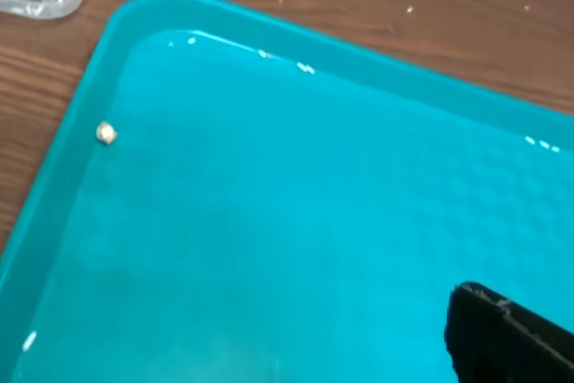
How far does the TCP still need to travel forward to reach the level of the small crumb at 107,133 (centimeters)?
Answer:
around 11.1 cm
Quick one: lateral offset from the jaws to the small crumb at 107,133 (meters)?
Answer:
0.049 m left
